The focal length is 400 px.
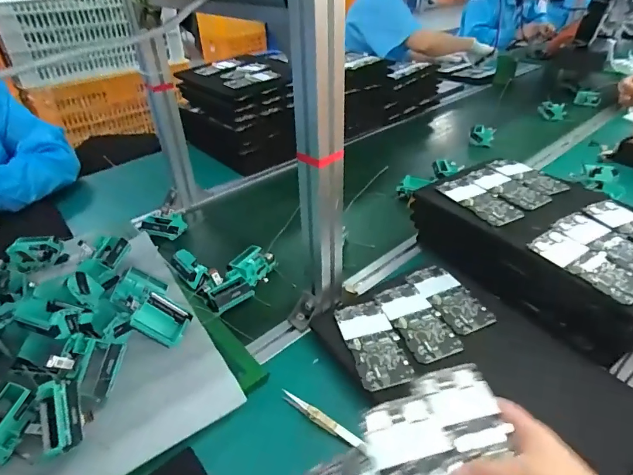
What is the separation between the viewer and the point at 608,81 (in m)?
1.232

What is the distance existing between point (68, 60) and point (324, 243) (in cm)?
118.8

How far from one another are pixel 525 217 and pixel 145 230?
63.8 cm

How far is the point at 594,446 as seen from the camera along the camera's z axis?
0.491 m

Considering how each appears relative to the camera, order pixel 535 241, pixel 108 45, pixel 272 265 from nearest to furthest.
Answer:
pixel 535 241
pixel 272 265
pixel 108 45

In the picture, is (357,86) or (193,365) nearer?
(193,365)

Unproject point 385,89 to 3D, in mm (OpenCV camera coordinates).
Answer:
(190, -409, 1102)

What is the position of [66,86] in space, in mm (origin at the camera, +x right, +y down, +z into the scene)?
(-783, -472, 1250)

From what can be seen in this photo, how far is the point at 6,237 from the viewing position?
2.387 feet

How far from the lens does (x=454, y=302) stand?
22.23 inches

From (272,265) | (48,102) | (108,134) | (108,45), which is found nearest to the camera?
(272,265)

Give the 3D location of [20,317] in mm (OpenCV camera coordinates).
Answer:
(-353, 95, 477)

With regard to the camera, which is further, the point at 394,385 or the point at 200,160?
the point at 200,160

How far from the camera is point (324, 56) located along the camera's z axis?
0.377m

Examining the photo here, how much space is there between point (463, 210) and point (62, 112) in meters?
1.273

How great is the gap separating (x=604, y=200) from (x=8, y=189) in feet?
3.222

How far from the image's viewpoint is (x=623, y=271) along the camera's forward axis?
1.627 ft

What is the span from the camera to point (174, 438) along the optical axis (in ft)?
1.422

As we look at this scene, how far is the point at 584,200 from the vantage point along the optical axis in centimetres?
61.7

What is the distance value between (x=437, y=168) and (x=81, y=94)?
116.0cm

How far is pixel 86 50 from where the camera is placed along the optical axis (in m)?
1.271

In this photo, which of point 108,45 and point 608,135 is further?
point 108,45

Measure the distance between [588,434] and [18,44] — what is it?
1.495 m
